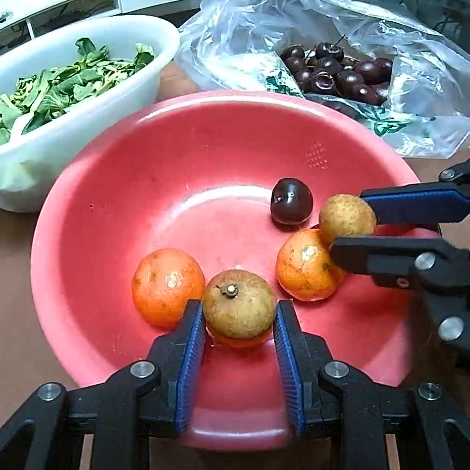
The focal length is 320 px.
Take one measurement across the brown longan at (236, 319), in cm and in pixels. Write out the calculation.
Physical span: about 3.3 cm
Edge pixels: (233, 347), (244, 270)
Span in pixels = sqrt((244 - 233)^2 + (347 - 270)^2) = 78 px
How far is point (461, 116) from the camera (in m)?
0.205
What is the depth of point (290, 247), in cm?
16.0
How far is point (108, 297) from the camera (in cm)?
14.9
